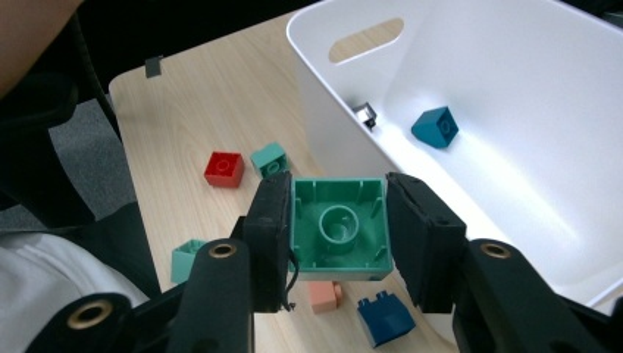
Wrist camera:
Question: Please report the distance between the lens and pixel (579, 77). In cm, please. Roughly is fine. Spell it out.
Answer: twenty-three centimetres

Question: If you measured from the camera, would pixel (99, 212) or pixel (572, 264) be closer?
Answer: pixel (572, 264)

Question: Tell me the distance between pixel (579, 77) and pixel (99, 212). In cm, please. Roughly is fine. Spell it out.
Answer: one hundred twenty-five centimetres

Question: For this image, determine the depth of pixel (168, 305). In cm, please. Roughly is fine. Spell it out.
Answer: six centimetres

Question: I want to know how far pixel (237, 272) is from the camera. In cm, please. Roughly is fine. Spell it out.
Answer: six centimetres

